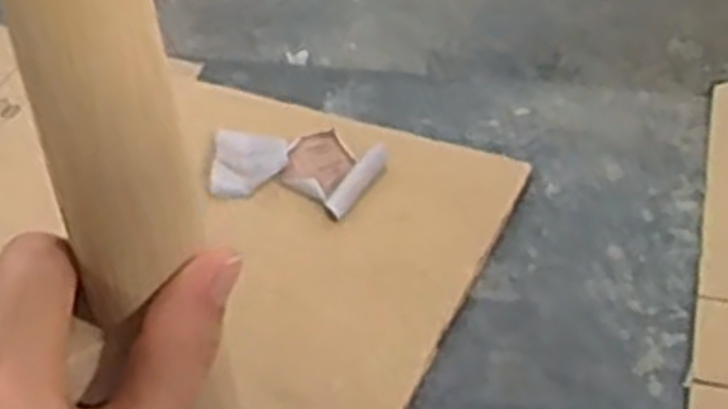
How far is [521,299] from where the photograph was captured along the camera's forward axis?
125.0 centimetres

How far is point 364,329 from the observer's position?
4.049 ft

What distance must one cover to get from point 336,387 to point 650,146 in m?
0.553

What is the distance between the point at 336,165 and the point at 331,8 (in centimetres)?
138.8

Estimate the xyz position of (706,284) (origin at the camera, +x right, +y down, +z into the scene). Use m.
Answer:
(0.402, 0.094, 1.229)

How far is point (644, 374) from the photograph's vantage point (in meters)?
1.161

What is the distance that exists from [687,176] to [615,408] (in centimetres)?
37.7

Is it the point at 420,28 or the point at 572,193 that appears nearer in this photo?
the point at 572,193

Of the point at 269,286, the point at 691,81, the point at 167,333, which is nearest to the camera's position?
the point at 167,333

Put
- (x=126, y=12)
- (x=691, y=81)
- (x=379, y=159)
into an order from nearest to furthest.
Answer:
(x=126, y=12)
(x=379, y=159)
(x=691, y=81)

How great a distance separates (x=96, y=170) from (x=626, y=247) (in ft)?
3.587

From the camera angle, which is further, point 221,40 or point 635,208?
point 221,40

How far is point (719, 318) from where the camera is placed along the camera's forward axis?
1.187 m

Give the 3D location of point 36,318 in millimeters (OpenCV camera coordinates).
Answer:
(-87, 30, 284)

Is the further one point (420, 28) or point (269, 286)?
point (420, 28)

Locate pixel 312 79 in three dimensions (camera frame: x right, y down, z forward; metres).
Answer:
(-0.077, -0.187, 1.609)

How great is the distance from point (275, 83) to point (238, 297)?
1.475 ft

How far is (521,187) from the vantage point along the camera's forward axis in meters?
1.373

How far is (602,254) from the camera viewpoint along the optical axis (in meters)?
1.277

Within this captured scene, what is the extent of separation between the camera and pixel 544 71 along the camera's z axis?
250.3 centimetres

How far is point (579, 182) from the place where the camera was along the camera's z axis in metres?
1.385

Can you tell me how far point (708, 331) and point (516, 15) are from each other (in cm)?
152.5

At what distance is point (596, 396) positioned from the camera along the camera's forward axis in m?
1.149
